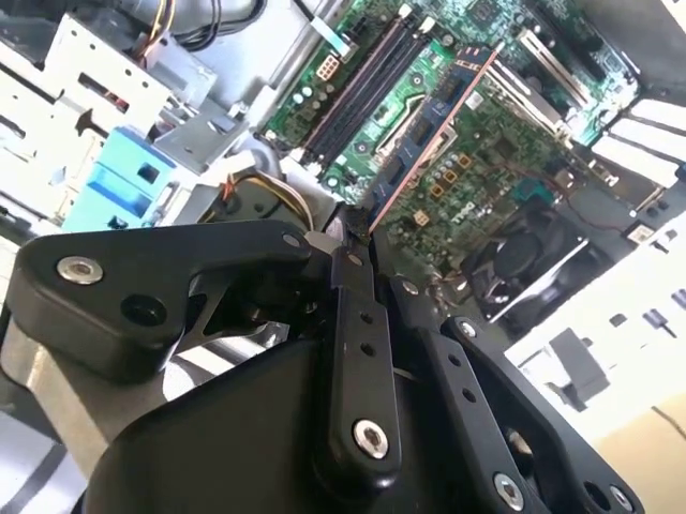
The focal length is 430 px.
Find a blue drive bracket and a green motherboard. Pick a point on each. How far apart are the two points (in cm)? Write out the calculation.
Blue drive bracket: at (130, 177), depth ≈ 24.9 cm
Green motherboard: at (491, 152), depth ≈ 39.7 cm
Difference in the image plane ≈ 27.0 cm
Depth difference = 39.7 - 24.9 = 14.8 cm
Distance = sqrt(difference in the image plane^2 + depth difference^2) = sqrt(27.0^2 + 14.8^2) = 30.8 cm
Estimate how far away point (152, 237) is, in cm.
8.6
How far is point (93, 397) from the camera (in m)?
0.063
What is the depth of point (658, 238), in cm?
26.5
